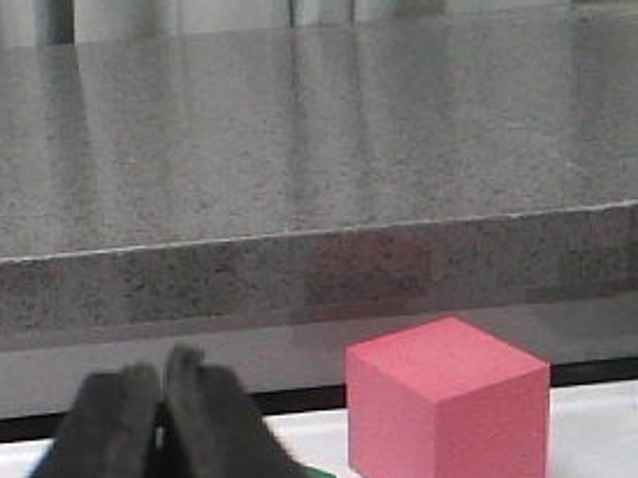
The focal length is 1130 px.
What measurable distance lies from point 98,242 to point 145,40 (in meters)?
0.627

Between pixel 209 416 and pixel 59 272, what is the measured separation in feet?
1.429

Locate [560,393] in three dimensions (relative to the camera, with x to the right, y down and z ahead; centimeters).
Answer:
(11.8, 7.6, 59.4)

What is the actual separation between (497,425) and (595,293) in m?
0.126

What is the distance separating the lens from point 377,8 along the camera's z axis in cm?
117.2

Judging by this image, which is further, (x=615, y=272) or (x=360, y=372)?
(x=615, y=272)

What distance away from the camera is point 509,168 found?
637 millimetres

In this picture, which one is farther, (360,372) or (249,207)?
(249,207)

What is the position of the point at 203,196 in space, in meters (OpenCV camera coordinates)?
(-0.062, -0.023, 0.609)

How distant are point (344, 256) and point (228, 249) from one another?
0.182 ft

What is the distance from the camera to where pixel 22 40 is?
1117 mm

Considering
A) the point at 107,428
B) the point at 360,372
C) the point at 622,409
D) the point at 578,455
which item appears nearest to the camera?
the point at 107,428

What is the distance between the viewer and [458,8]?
4.012 feet

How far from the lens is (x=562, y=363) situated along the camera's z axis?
59.6 centimetres

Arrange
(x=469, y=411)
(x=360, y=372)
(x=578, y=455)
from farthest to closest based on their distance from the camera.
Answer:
(x=578, y=455)
(x=360, y=372)
(x=469, y=411)

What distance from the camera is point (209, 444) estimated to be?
99mm

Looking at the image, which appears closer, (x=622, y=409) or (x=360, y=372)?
(x=360, y=372)

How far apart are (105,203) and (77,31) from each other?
56.7 centimetres

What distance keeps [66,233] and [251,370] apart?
11.4 cm

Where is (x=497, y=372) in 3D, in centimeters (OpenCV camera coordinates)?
(7.2, 5.4, 48.8)

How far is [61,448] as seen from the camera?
97 millimetres

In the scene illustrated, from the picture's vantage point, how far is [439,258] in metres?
0.559

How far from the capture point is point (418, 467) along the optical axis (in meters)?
0.481
